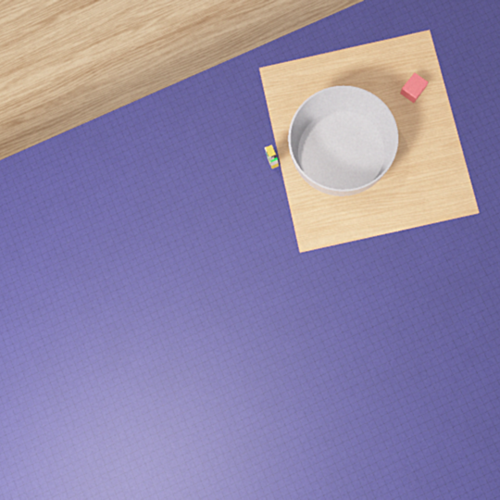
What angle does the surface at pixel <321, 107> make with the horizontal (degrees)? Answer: 76
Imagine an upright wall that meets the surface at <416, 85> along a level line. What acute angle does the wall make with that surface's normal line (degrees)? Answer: 0
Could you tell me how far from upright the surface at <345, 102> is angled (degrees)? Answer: 12
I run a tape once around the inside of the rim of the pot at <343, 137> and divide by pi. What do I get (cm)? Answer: 16.9
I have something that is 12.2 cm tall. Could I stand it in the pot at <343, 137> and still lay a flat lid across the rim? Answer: no
